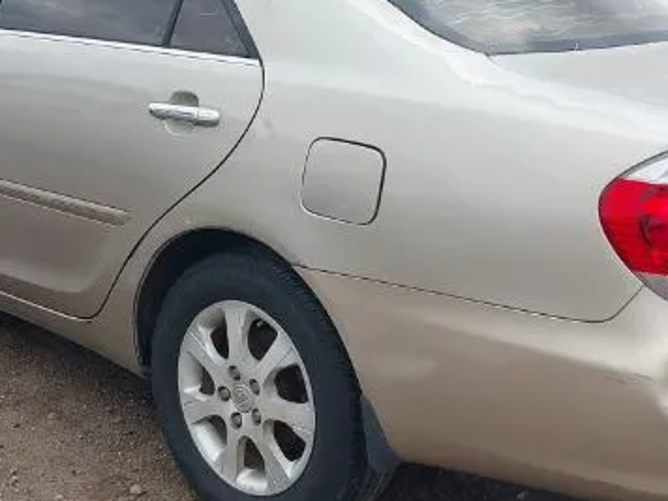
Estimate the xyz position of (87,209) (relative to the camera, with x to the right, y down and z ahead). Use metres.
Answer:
(-0.64, -0.11, 3.44)

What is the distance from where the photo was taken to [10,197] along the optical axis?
12.1ft

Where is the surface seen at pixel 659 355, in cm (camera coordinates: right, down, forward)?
(62, 20, 254)

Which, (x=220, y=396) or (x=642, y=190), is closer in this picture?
(x=642, y=190)

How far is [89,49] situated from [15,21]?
38 centimetres

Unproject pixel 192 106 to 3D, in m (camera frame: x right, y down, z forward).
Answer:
(-0.34, -0.35, 3.18)

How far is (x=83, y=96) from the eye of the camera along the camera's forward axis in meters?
3.44

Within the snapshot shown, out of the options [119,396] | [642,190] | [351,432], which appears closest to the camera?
[642,190]

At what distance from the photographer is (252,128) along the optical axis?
304 cm

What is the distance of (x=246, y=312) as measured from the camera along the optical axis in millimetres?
3133

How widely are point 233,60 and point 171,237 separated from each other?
46cm

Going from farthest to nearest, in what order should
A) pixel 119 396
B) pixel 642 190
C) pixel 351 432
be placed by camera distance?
1. pixel 119 396
2. pixel 351 432
3. pixel 642 190

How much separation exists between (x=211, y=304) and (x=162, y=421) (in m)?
0.43

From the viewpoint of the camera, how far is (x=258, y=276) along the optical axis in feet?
10.0

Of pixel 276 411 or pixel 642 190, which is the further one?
pixel 276 411

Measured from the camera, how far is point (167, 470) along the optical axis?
3.68 meters

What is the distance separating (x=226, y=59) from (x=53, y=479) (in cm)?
126

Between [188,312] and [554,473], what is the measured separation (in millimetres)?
1010

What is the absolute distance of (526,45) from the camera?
3.00 m

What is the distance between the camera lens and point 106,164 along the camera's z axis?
3.36 m

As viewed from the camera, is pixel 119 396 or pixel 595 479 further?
pixel 119 396

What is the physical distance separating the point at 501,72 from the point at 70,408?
1899 millimetres

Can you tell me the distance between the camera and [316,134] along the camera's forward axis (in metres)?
2.92
